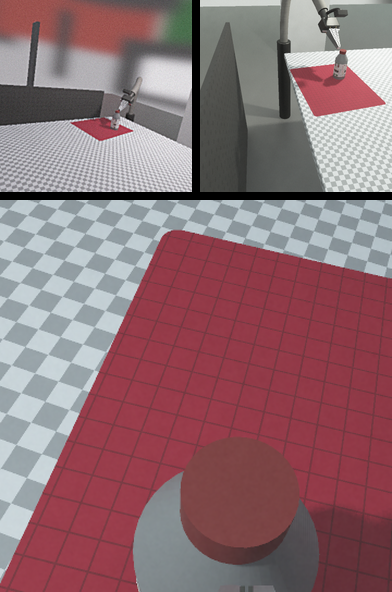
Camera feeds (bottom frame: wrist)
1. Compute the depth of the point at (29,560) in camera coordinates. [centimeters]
Roughly 26.4 cm.
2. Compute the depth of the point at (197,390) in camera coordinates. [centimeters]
Roughly 32.0 cm.
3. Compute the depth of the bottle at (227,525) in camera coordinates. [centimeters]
Roughly 13.4 cm.
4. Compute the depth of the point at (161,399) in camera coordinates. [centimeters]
Roughly 31.6 cm.
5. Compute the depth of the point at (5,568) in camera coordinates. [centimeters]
Roughly 26.3 cm.
